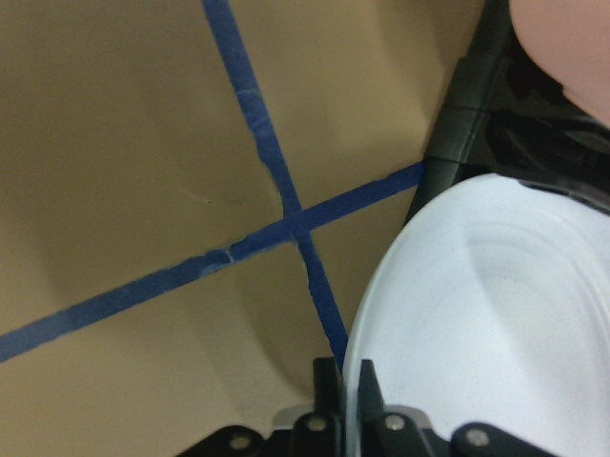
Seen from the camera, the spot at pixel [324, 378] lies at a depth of 143 millimetres.
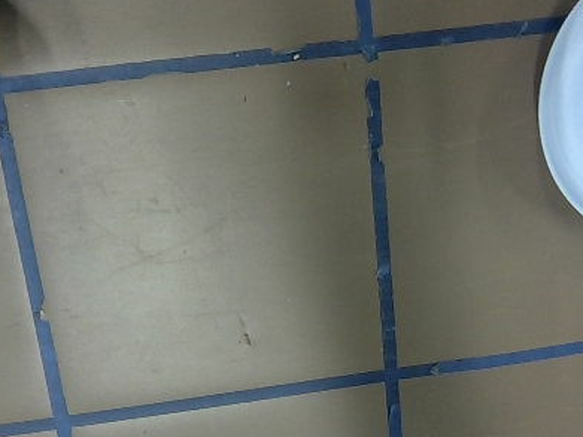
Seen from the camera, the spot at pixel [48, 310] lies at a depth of 476 millimetres.
